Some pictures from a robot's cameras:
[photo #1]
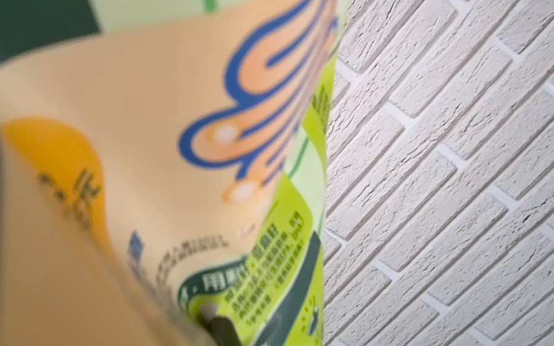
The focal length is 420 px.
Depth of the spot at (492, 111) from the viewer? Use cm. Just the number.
61.0
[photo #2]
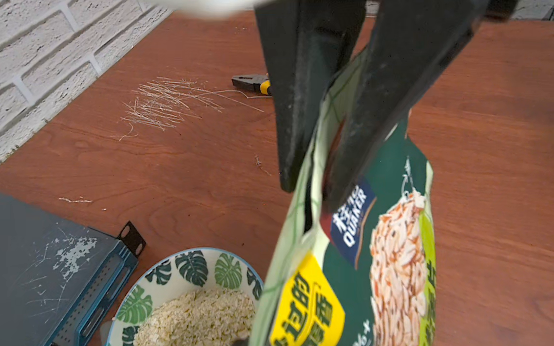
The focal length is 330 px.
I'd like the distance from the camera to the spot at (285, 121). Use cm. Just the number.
11.8
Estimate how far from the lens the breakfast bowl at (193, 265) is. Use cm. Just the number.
28.2
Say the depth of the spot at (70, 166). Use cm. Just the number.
44.4
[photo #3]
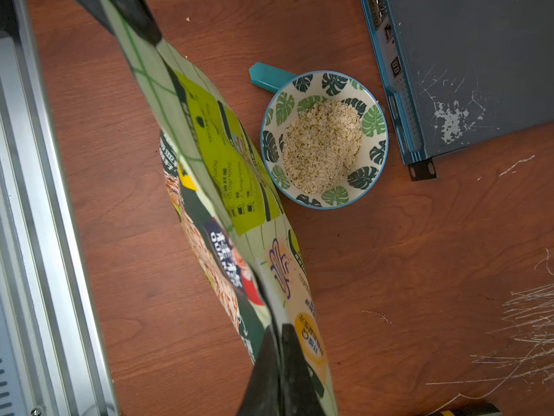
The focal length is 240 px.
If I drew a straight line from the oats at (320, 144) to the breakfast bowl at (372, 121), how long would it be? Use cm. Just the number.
5.8
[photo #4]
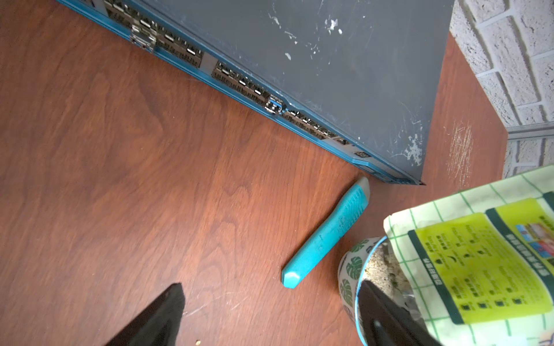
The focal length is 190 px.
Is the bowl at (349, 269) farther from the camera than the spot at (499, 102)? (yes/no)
no
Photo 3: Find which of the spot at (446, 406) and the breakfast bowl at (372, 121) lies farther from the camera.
spot at (446, 406)
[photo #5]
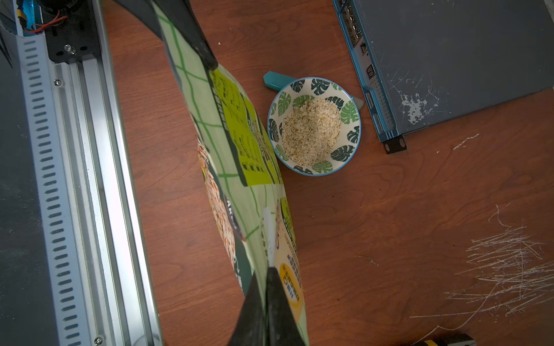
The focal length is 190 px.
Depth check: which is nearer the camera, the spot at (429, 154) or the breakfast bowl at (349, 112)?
breakfast bowl at (349, 112)
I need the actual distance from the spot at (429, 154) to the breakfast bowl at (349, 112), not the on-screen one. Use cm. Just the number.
16.3
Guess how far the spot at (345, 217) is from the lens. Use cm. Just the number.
29.9
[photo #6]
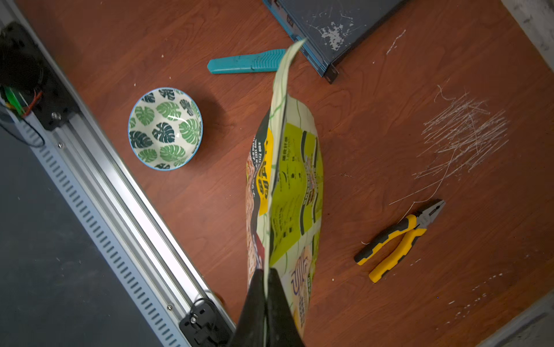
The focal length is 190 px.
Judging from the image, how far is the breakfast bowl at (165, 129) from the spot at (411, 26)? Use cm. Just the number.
48.1
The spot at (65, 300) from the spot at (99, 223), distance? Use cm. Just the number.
15.3
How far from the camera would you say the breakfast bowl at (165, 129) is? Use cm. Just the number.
35.5
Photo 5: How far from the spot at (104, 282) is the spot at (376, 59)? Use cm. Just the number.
48.9
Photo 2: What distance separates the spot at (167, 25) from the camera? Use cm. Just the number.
69.5
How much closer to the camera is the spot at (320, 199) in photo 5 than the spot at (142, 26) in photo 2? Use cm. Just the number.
37.8
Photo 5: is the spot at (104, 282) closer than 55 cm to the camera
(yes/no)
yes
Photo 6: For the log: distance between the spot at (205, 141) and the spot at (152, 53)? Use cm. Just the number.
18.3
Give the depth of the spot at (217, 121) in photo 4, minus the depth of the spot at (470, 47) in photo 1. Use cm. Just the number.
-40.2
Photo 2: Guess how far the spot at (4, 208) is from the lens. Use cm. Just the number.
34.4
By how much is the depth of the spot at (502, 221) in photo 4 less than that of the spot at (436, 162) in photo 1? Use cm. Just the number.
46.8
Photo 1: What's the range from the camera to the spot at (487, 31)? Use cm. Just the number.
56.8
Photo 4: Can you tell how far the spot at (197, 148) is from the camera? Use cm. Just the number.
16.4
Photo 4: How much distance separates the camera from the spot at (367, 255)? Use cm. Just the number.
19.5
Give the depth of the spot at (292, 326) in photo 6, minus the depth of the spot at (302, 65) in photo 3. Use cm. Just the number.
-21.8
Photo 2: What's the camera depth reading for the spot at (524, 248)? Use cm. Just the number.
30.2
